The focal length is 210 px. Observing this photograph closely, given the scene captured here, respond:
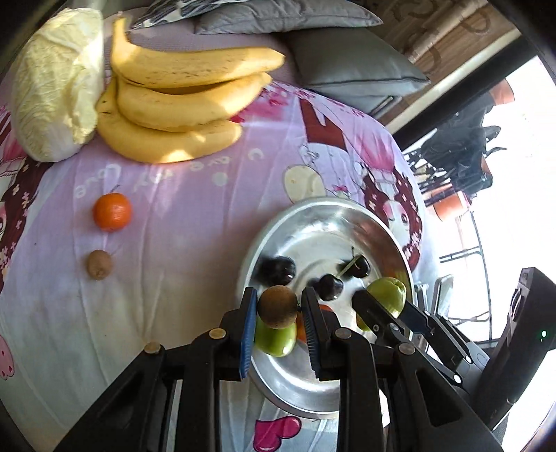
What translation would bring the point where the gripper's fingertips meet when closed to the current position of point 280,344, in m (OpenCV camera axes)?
(0.003, 0.050, 0.027)

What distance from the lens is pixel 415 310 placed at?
152mm

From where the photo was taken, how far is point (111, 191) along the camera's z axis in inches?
6.14

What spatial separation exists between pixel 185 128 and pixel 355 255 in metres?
0.240

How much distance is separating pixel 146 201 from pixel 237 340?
0.162 metres

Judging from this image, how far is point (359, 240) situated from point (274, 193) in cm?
12.4

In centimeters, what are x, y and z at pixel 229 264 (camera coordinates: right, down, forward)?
(-4.3, 2.3, 18.8)

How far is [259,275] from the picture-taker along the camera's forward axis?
186 mm

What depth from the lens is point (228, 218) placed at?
19.8cm

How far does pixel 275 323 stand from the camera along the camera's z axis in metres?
0.117

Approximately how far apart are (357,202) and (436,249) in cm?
23.5

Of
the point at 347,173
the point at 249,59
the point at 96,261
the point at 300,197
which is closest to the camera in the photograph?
the point at 96,261

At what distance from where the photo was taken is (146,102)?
133mm

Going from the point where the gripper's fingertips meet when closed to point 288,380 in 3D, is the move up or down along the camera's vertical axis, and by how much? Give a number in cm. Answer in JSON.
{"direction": "down", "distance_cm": 10.0}

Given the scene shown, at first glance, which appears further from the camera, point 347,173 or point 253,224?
point 347,173

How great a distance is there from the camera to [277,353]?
0.158 meters

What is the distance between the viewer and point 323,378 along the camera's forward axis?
2.69 inches

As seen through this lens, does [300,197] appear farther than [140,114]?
Yes

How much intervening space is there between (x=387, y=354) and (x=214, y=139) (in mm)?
234

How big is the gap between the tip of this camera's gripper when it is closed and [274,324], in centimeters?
2.0

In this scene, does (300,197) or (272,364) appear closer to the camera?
(272,364)

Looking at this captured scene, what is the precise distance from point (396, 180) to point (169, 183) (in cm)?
37.7

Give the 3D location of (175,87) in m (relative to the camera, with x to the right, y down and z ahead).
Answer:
(-0.094, -0.141, 0.144)

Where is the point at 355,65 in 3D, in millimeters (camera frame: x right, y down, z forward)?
(161, -356, 307)

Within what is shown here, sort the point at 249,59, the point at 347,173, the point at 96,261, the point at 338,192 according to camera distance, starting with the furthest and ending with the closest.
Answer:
the point at 347,173 → the point at 338,192 → the point at 249,59 → the point at 96,261

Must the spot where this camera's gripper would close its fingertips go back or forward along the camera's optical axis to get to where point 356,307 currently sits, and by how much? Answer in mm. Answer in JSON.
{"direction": "forward", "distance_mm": 24}

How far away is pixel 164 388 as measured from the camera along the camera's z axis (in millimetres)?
55
